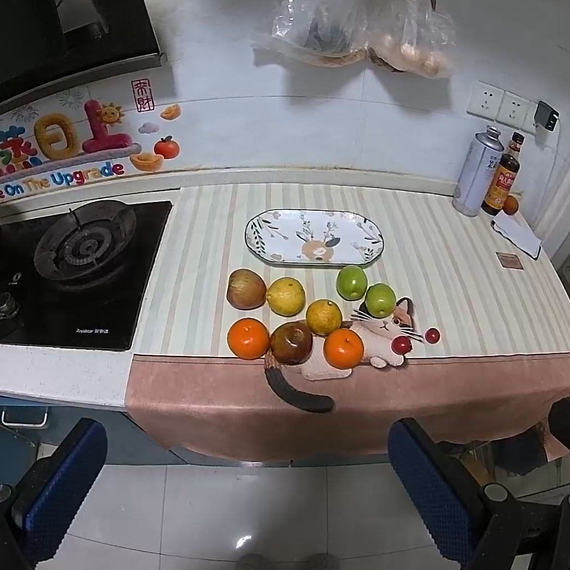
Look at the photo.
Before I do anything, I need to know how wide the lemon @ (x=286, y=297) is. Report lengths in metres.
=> Looks like 0.062 metres.
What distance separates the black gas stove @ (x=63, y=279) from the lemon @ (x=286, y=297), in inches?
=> Approximately 17.3 inches.
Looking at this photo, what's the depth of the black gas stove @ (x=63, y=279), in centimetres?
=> Around 61.4 centimetres.
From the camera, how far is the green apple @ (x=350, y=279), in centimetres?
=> 56.6 centimetres, roughly.
